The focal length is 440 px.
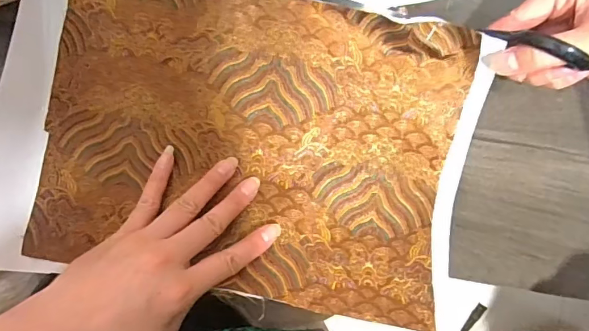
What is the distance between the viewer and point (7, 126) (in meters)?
0.254

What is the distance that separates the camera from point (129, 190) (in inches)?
12.17

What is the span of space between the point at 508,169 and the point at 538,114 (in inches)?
2.21

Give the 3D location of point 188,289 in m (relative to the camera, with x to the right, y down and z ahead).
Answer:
(-0.066, 0.077, 0.262)

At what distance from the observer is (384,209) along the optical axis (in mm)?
345

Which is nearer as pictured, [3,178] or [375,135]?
[3,178]

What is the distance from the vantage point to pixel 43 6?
0.283m

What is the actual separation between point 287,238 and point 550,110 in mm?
247

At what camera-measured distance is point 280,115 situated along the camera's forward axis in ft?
1.113

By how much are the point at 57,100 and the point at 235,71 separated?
0.130m

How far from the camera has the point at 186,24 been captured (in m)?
0.327

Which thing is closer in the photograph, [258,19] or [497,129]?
[258,19]

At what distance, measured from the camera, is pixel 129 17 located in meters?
0.319

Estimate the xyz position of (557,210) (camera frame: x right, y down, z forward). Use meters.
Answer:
(0.214, 0.038, 0.390)

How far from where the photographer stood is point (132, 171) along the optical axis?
311mm

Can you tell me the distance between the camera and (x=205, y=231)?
0.288m

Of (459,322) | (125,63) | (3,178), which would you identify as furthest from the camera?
(459,322)

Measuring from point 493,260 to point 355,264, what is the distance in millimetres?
126

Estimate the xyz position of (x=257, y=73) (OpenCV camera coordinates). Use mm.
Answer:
(-30, -70, 339)

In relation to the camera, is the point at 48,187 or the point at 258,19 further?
the point at 258,19

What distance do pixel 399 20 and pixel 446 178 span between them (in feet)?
0.404

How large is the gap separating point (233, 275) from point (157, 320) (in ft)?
0.209

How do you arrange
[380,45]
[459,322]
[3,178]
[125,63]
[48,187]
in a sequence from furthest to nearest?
[459,322], [380,45], [125,63], [48,187], [3,178]
